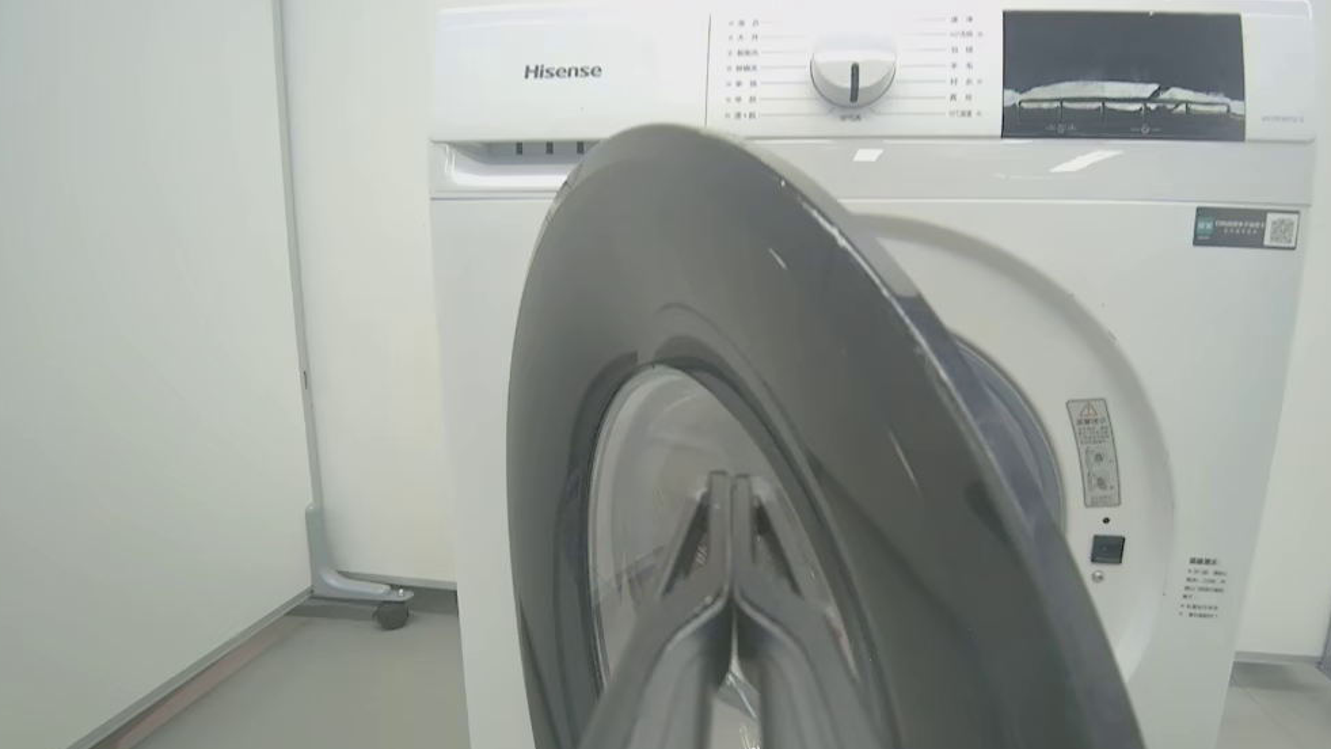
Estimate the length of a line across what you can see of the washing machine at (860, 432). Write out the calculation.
Actual span ≈ 57.8 cm
Edges: (447, 439), (1277, 425)
Span in the image = √((1277 - 447)² + (439 - 425)²) = 830 px
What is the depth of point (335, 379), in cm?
114.6
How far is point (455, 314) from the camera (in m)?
0.49
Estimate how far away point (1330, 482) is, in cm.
95.6
